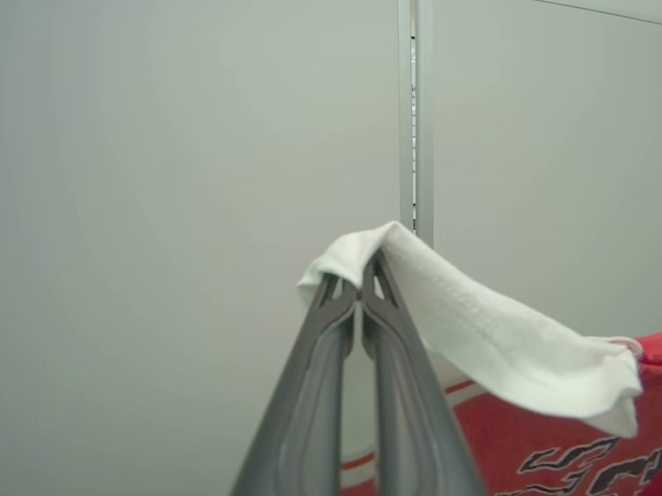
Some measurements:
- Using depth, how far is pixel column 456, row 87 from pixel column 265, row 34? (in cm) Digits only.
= 39.3
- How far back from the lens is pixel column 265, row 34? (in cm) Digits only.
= 61.1
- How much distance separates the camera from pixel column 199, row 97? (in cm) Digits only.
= 59.9
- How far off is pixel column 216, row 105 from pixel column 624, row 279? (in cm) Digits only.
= 103.0
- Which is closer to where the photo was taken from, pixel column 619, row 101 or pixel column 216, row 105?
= pixel column 216, row 105
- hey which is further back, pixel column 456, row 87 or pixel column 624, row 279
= pixel column 624, row 279
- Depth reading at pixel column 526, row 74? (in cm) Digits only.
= 72.3
